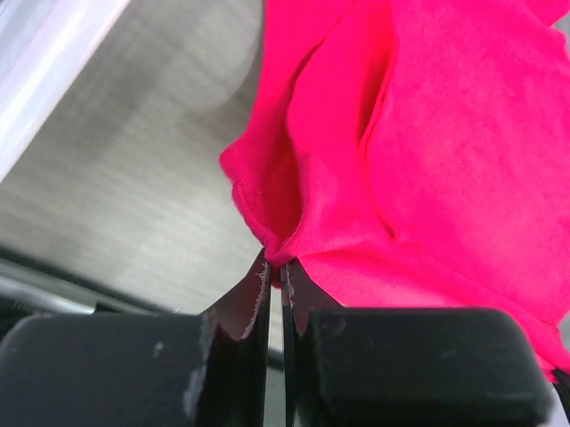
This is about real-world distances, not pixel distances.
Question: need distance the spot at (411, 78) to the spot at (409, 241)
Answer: 5.6 inches.

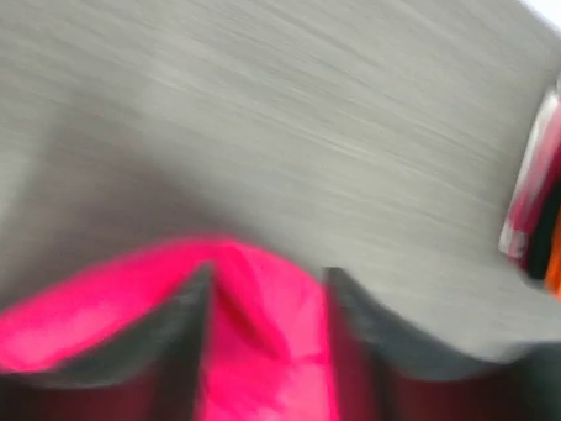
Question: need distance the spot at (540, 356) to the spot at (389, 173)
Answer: 16.5 inches.

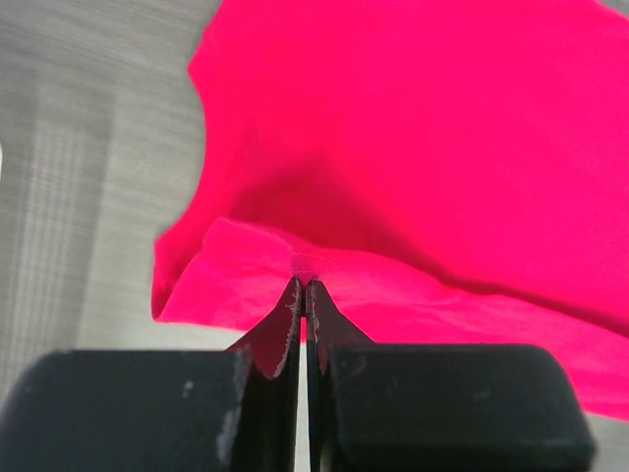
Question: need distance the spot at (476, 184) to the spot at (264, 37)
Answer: 7.8 inches.

